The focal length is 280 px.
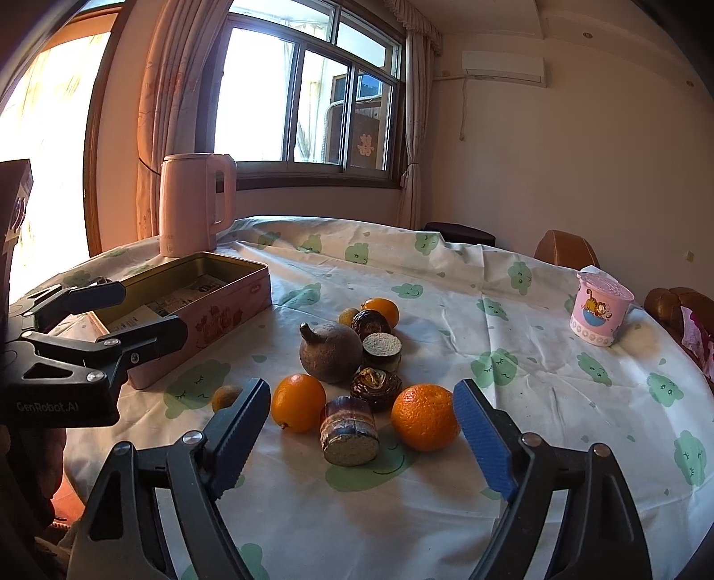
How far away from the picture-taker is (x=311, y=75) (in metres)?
1.302

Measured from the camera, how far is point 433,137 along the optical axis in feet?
7.285

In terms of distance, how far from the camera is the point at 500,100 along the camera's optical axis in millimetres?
1710

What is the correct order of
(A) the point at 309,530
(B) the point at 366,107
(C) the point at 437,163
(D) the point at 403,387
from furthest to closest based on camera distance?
(C) the point at 437,163 > (B) the point at 366,107 > (D) the point at 403,387 > (A) the point at 309,530

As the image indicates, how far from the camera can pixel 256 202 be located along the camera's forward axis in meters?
1.325

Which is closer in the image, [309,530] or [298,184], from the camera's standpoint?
[309,530]

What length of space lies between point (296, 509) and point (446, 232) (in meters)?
2.084

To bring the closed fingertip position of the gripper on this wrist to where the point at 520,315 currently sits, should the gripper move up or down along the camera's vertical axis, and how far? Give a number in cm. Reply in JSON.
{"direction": "up", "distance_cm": 2.5}

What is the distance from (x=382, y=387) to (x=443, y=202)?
2.607 m

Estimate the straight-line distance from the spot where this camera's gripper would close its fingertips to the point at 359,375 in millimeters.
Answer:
66

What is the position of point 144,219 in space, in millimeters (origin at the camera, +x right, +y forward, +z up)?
(-873, 811, 357)

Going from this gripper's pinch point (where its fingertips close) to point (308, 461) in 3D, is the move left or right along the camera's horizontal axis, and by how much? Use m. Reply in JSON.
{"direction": "left", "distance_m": 0.032}

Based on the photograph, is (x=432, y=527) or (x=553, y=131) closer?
(x=432, y=527)

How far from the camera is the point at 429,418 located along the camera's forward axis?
14.4 centimetres

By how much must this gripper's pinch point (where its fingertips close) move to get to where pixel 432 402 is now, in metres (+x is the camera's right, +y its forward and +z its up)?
(0.042, 0.023, -0.020)

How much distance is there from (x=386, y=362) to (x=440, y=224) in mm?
2261

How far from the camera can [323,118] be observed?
1.557 meters

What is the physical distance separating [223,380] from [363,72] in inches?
91.71

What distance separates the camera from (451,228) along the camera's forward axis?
208.7 centimetres

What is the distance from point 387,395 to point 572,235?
1571 millimetres

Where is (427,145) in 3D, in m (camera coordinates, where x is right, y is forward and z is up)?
(0.645, 2.229, 1.548)

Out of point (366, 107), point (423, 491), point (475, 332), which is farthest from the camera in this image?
point (366, 107)

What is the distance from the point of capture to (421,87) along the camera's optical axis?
1791 mm

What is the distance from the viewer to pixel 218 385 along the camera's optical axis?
0.623 ft

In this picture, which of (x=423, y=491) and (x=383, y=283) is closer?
(x=423, y=491)

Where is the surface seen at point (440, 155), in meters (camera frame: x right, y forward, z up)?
(0.777, 2.272, 1.466)

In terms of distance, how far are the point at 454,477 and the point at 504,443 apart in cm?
9.0
